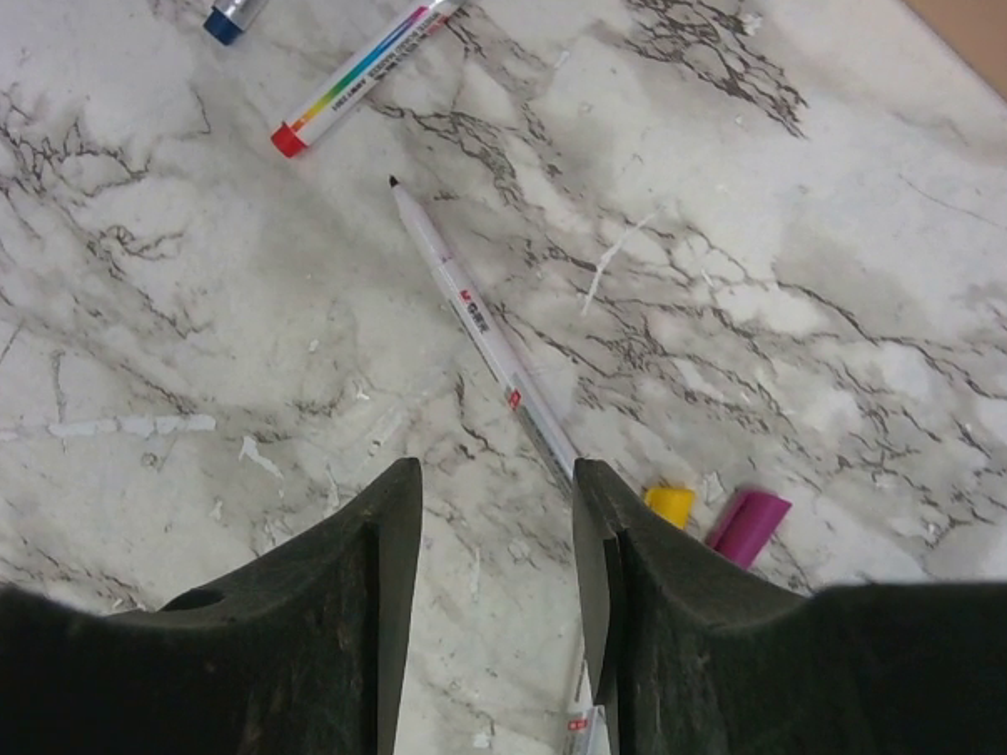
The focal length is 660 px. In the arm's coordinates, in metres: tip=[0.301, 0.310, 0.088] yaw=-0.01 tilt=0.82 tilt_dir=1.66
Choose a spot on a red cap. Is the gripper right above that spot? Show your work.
Red cap: pixel (284, 139)
Where the gripper would land: (522, 431)
Offset right in the image ~ -0.075 m
Offset up in the image ~ 0.092 m
Image right, in the arm's axes = (cos(yaw), sin(yaw)) = (cos(-0.01), sin(-0.01)) = (1.000, -0.010)
Image up, in the arm's axes = (-sin(yaw), cos(yaw)) = (0.010, 1.000)
Move = offset right * image right + offset up * image up = -0.075 * (1.000, -0.010) + 0.092 * (0.010, 1.000) = (-0.074, 0.093) m
New position = tip + move = (0.301, 0.310) + (-0.074, 0.093) = (0.227, 0.403) m
Distance to move = sqrt((-0.074)**2 + 0.093**2) = 0.119 m
Lined up (within 0.02 m)? 0.119 >= 0.02, so no
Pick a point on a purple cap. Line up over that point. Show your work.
Purple cap: pixel (752, 518)
Where the gripper would land: (522, 431)
Offset right in the image ~ 0.073 m
Offset up in the image ~ -0.027 m
Image right, in the arm's axes = (cos(yaw), sin(yaw)) = (cos(-0.01), sin(-0.01)) = (1.000, -0.010)
Image up, in the arm's axes = (-sin(yaw), cos(yaw)) = (0.010, 1.000)
Move = offset right * image right + offset up * image up = 0.073 * (1.000, -0.010) + (-0.027) * (0.010, 1.000) = (0.073, -0.028) m
New position = tip + move = (0.301, 0.310) + (0.073, -0.028) = (0.374, 0.282) m
Distance to move = sqrt(0.073**2 + (-0.028)**2) = 0.078 m
Lined up already (within 0.02 m)? 0.078 >= 0.02, so no
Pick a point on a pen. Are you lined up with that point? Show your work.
Pen: pixel (341, 92)
Where the gripper would land: (522, 431)
Offset right in the image ~ -0.056 m
Offset up in the image ~ 0.106 m
Image right, in the arm's axes = (cos(yaw), sin(yaw)) = (cos(-0.01), sin(-0.01)) = (1.000, -0.010)
Image up, in the arm's axes = (-sin(yaw), cos(yaw)) = (0.010, 1.000)
Move = offset right * image right + offset up * image up = -0.056 * (1.000, -0.010) + 0.106 * (0.010, 1.000) = (-0.055, 0.107) m
New position = tip + move = (0.301, 0.310) + (-0.055, 0.107) = (0.246, 0.417) m
Distance to move = sqrt((-0.055)**2 + 0.107**2) = 0.120 m
Lined up (within 0.02 m)? 0.120 >= 0.02, so no
